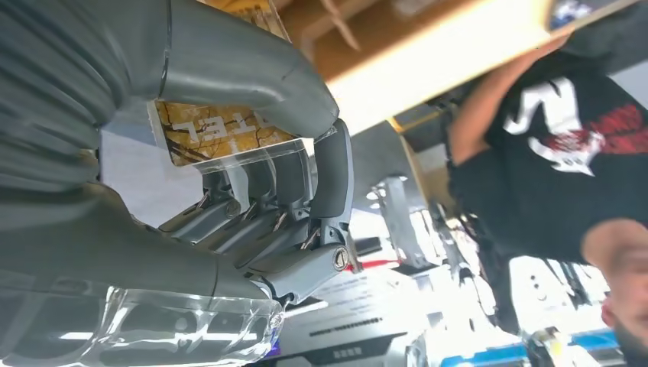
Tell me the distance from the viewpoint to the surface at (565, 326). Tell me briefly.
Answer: About 4.7 feet.
